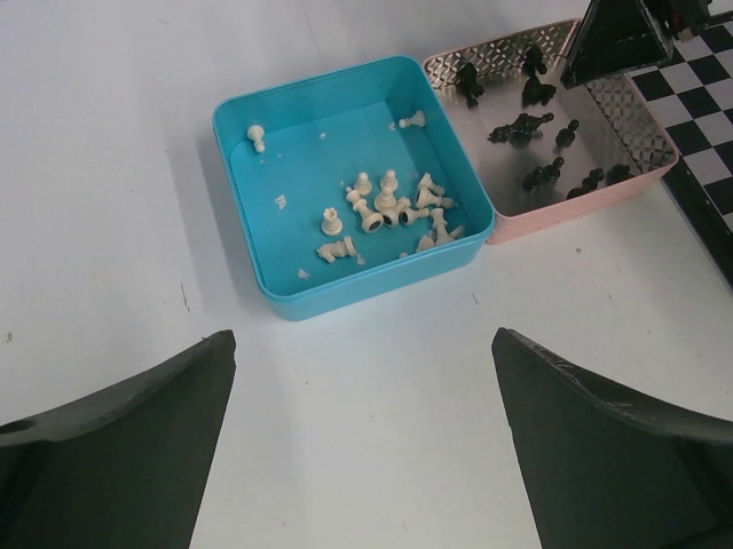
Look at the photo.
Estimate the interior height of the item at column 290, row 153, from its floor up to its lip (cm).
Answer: 5
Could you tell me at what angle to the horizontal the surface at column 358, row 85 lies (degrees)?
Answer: 89
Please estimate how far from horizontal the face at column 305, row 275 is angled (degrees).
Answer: 1
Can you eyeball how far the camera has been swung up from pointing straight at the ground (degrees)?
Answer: 20
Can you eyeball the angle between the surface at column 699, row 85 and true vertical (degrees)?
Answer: 89
